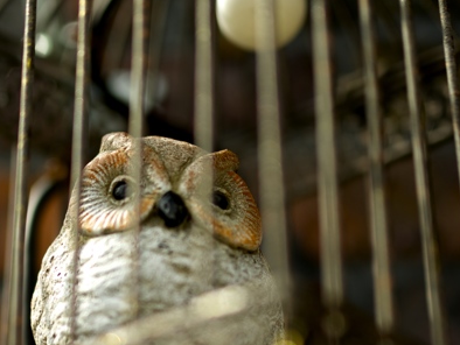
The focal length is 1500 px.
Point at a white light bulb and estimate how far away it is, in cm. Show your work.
Location: (246, 0)
Edge pixels: (216, 0), (306, 1)
Size in the image = sqrt((306 - 216)^2 + (1 - 0)^2) = 90 px
Physical size ≈ 4.9 cm
Depth = focal length * physical size / size in the image = 1500 * 4.9 / 90 = 81.7 cm
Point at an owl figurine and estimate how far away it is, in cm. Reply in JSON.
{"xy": [154, 283], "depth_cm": 62.6}
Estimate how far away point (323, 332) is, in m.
0.53
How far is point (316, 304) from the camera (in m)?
0.53
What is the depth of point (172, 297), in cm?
62.5
